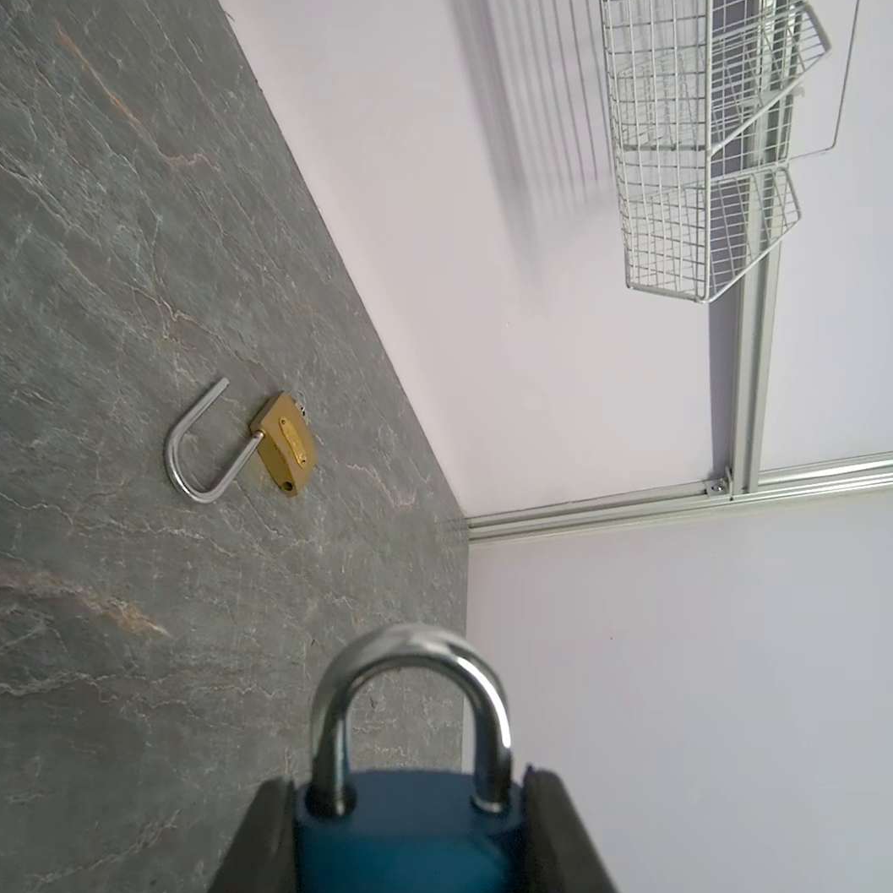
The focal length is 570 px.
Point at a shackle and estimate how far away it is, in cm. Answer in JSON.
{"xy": [427, 647], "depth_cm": 9.2}
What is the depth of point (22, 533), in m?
0.23
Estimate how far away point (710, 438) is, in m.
0.77
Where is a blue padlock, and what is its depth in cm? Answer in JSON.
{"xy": [405, 841], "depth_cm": 7.9}
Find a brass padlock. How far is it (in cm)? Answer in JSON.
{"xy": [287, 449], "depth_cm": 39.5}
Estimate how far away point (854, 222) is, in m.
0.53
